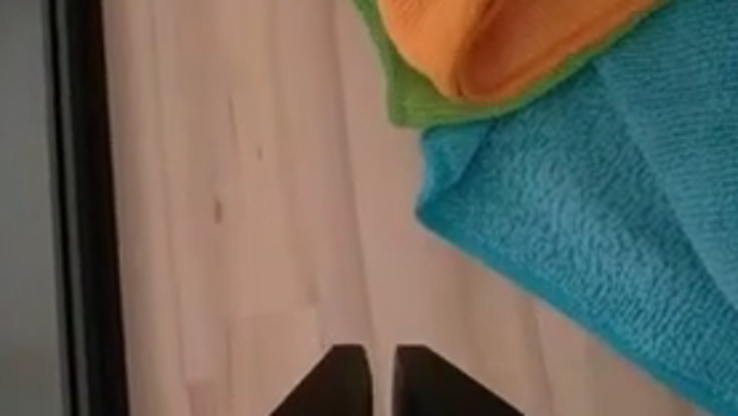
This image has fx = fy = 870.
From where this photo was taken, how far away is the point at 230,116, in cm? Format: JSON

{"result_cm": 32.0}

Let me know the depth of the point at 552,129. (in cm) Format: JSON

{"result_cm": 23.2}

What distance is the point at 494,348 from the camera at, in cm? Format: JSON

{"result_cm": 24.2}

